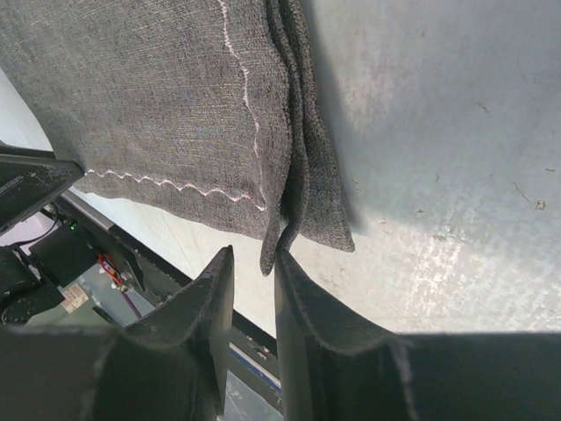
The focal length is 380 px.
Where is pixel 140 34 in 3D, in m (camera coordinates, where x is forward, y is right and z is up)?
(0.157, -0.060, 0.075)

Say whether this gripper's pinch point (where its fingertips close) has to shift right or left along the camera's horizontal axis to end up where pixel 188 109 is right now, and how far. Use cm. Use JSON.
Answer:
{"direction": "left", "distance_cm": 3.0}

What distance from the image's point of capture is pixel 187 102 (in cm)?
16.4

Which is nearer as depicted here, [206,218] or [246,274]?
[206,218]

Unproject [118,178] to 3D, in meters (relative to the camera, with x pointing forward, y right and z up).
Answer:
(0.253, -0.111, 0.022)

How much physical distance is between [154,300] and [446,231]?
39.4cm

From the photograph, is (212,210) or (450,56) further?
(212,210)

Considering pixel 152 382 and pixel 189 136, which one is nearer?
pixel 152 382

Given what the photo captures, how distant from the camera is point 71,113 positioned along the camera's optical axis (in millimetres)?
245

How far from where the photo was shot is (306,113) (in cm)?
12.8

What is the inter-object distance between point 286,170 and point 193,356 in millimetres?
89

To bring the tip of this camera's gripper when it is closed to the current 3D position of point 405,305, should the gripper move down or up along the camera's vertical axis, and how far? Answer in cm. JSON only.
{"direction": "down", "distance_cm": 2.4}

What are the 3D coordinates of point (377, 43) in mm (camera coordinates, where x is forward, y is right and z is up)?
(104, 26, 45)

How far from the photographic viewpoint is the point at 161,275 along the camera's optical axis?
14.67 inches

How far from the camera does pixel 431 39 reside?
0.095 meters

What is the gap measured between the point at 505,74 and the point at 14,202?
0.293 metres

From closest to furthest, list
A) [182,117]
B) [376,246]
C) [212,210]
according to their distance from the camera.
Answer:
1. [376,246]
2. [182,117]
3. [212,210]

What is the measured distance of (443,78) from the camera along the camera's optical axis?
9.9 cm

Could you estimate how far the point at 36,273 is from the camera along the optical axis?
403mm

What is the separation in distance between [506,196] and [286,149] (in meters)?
0.069

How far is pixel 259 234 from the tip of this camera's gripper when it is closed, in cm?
3.8

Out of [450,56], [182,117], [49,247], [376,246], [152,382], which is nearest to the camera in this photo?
[152,382]

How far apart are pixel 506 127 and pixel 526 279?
5.1cm

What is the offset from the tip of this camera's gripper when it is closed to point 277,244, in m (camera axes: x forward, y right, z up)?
(0.017, 0.009, 0.002)

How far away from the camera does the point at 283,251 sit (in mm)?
137

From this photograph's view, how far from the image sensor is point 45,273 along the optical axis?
0.406 metres

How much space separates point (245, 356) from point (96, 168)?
216mm
